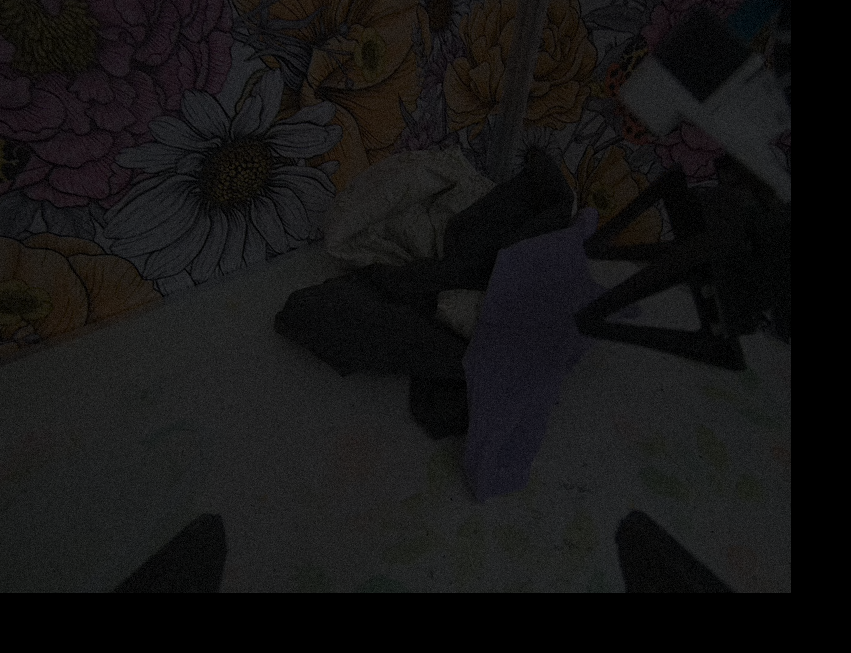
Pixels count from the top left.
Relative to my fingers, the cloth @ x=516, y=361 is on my right.
